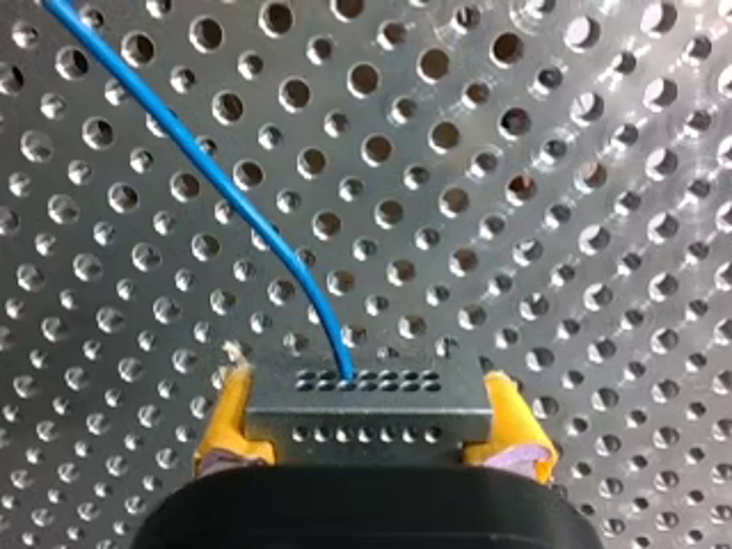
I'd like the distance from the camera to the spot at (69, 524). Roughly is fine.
~27 centimetres
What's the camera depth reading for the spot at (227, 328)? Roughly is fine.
~23 centimetres
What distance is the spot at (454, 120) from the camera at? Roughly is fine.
~20 centimetres
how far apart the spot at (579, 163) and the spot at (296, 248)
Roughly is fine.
~9 centimetres
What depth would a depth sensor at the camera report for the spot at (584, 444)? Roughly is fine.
~25 centimetres
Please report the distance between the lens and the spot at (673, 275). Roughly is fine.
~22 centimetres
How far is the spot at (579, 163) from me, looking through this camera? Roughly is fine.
~20 centimetres
